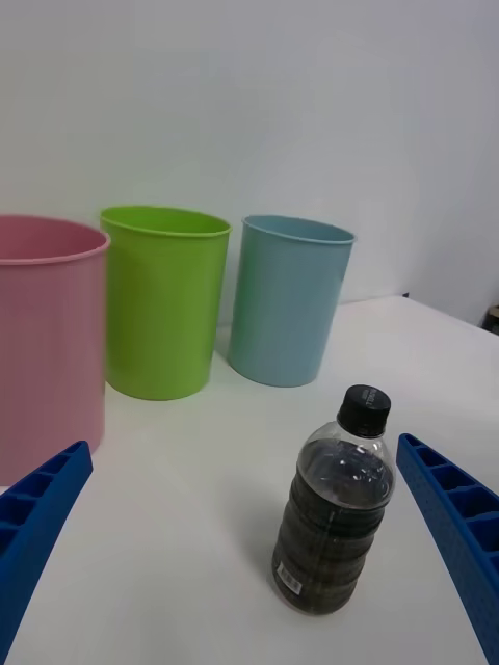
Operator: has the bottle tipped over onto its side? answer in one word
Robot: no
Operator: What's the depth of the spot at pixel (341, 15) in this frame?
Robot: 60.9 cm.
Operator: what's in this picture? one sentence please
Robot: a dark-capped plastic bottle of dark liquid stands on a white table between two blue gripper fingers, with pink, green and light blue bins behind it.
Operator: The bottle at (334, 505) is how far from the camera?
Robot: 26.8 cm.
